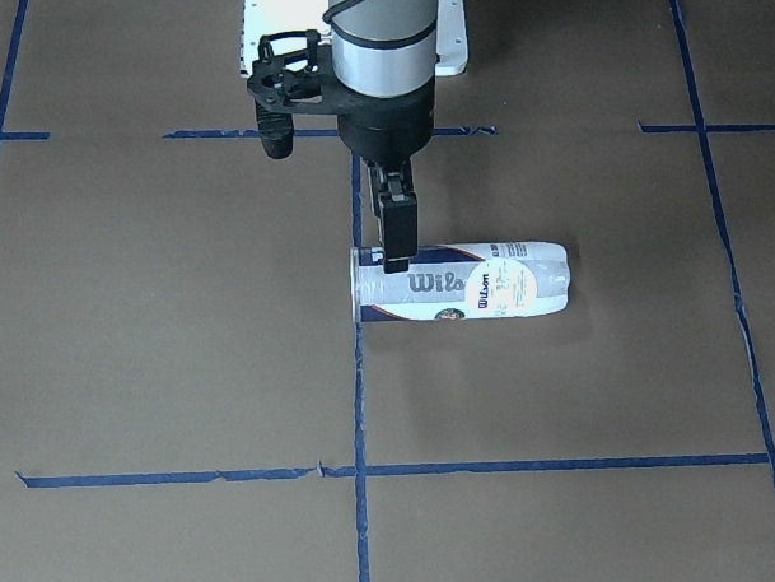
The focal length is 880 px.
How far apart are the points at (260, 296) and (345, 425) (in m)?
0.169
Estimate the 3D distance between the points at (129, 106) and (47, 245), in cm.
19.6
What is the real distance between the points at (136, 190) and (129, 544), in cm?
38.8
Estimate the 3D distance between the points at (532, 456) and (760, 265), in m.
0.341
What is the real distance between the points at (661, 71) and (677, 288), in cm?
30.2
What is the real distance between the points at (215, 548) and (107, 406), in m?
0.180
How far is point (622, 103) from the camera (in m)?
1.025
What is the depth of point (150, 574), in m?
0.784
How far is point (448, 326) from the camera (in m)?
0.895
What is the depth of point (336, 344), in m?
0.887
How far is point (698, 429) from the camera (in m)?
0.868
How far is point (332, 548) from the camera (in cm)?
80.6
